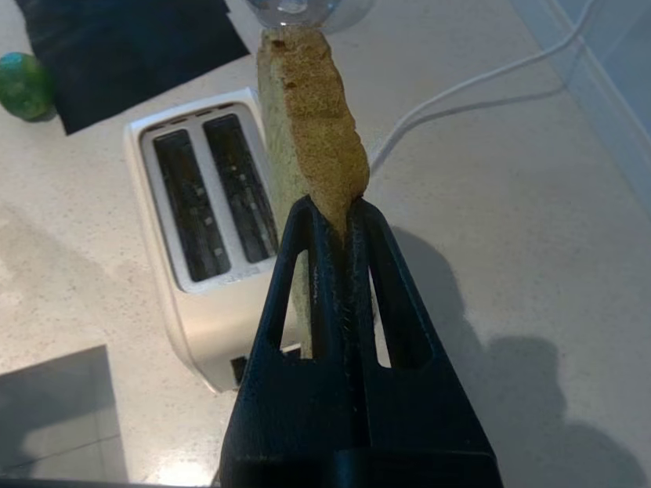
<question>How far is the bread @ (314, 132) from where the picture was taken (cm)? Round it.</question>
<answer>It's roughly 10 cm from the lens.</answer>
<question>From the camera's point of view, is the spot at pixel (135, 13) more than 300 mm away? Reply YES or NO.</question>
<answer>YES</answer>
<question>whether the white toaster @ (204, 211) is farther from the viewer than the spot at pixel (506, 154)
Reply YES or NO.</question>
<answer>NO</answer>
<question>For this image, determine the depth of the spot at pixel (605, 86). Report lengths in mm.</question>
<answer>Estimated at 579 mm.</answer>
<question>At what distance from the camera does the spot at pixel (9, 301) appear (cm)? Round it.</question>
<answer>50 cm or so.</answer>
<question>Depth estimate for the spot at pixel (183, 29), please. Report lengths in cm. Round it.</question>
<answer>Depth: 64 cm.</answer>
